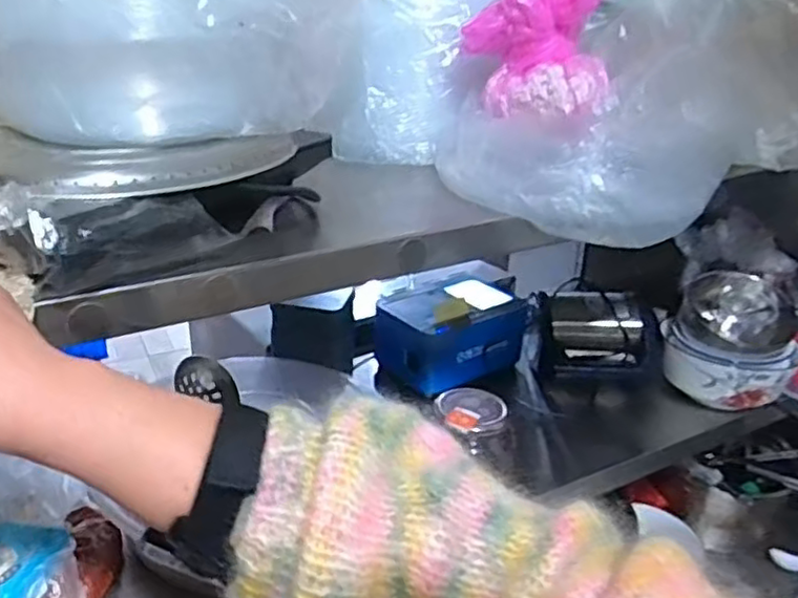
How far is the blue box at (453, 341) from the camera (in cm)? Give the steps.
Opposite edges: (373, 329), (526, 328)
Real span: about 19.6 cm
Span in the image = sqrt((526 - 373)^2 + (329 - 328)^2) = 153 px
Focal length: about 690 px
Depth = focal length * real span / span in the image = 690 * 19.6 / 153 = 88.4 cm
